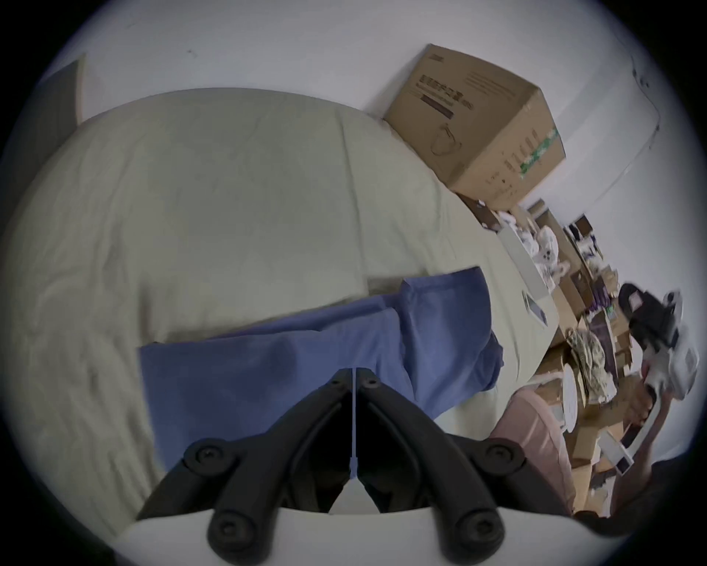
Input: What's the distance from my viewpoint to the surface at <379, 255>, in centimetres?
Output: 29.2 cm
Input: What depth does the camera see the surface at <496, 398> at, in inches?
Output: 10.3 in
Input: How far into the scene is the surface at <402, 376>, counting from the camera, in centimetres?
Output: 20.7 cm
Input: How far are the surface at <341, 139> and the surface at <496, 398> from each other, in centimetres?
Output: 65.6 cm
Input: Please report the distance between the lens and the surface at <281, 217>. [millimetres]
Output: 253 mm
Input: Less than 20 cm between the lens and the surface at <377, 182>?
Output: No
